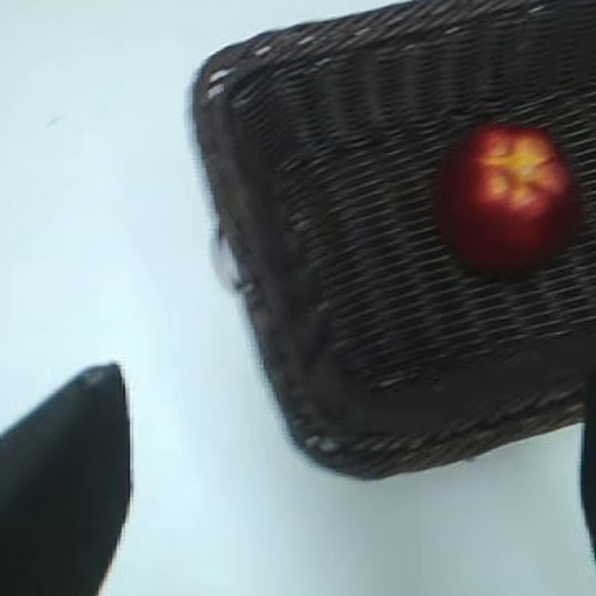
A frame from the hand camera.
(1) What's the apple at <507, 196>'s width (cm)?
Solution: That'd be about 6.6 cm.
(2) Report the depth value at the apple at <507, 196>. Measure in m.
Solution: The apple at <507, 196> sits about 0.399 m away.
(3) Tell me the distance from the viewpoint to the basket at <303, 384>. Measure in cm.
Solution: 32.3 cm from the camera.
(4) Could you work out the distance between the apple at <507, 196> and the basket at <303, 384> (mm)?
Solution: Roughly 145 mm.
